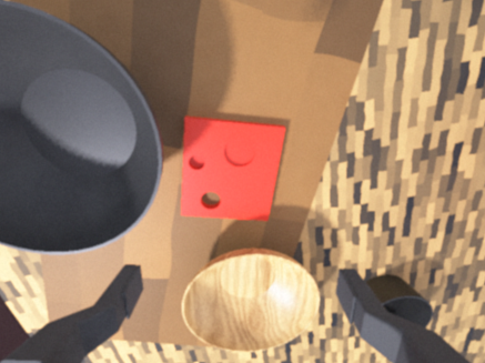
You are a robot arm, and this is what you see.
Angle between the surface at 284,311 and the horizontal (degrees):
42
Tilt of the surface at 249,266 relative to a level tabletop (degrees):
0
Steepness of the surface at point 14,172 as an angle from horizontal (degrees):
52
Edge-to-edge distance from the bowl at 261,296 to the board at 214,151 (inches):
1.2
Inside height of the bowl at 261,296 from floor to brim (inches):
1.6
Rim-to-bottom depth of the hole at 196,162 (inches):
0.3
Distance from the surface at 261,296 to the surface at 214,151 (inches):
8.3
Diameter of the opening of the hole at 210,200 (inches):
0.8
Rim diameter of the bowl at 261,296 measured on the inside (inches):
5.8
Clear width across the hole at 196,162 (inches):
0.6
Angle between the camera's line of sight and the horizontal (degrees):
62
